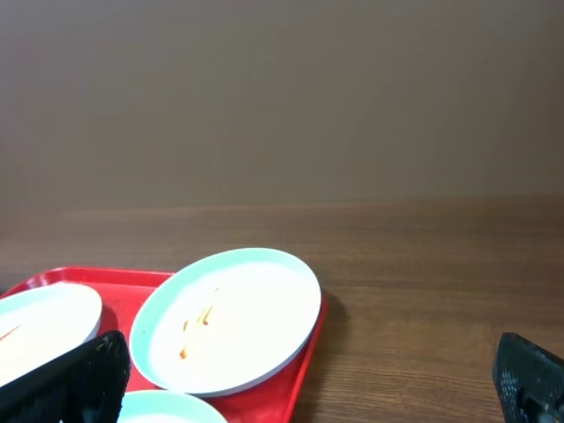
The red tray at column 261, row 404 lies roughly 9 inches from the fingertips.
